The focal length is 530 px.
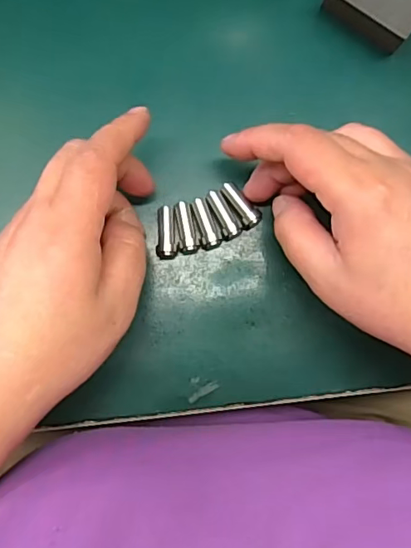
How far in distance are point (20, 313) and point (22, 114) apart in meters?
0.147

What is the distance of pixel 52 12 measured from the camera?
0.967 ft

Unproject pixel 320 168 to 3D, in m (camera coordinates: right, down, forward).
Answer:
(0.048, -0.044, 0.222)

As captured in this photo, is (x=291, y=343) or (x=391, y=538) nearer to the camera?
(x=391, y=538)

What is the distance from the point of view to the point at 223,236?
0.278 m

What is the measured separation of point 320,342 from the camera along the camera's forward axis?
284 millimetres

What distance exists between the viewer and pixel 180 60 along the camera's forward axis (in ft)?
0.966

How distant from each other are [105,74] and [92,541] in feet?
0.769

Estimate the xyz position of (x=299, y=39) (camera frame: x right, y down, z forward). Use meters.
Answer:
(0.053, -0.133, 0.296)

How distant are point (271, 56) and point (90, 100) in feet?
0.347

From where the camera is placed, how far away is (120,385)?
27.8cm

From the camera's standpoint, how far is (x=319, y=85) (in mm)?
295

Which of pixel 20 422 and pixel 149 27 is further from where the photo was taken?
pixel 149 27

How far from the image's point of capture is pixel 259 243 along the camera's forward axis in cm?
28.7

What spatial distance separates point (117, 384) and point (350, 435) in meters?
0.117

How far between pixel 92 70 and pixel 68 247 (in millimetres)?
140

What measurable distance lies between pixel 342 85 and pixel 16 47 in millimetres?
187

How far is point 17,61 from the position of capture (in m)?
0.298

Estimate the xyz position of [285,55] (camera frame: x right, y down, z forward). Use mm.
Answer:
(45, -124, 295)

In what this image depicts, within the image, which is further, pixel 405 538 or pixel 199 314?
pixel 199 314

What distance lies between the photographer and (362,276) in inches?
8.64
